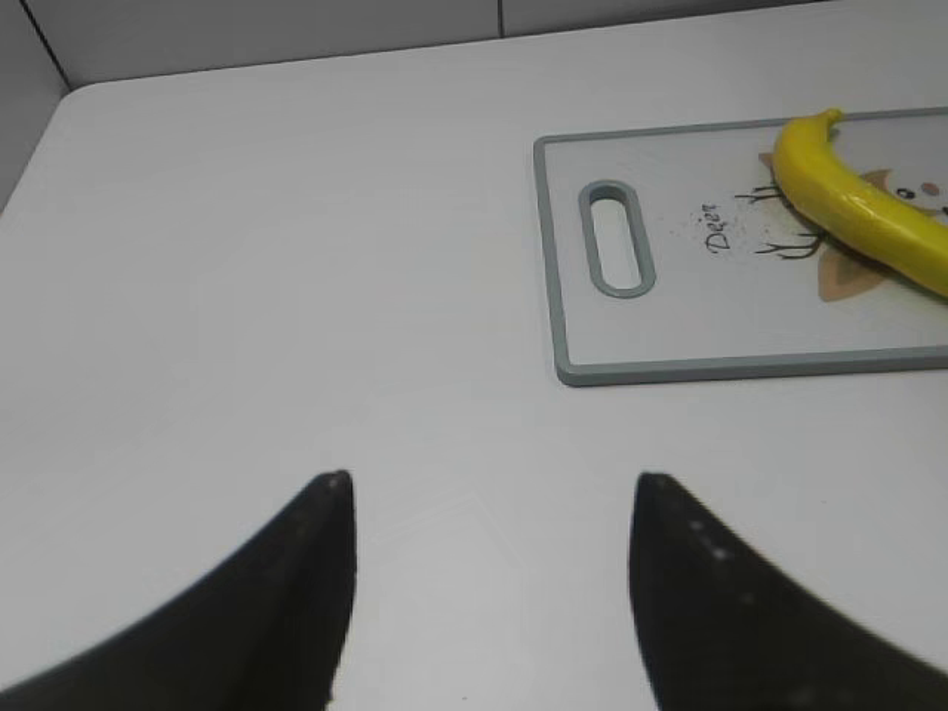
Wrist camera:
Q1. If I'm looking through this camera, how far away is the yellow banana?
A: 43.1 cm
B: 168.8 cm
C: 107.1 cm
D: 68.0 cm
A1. A

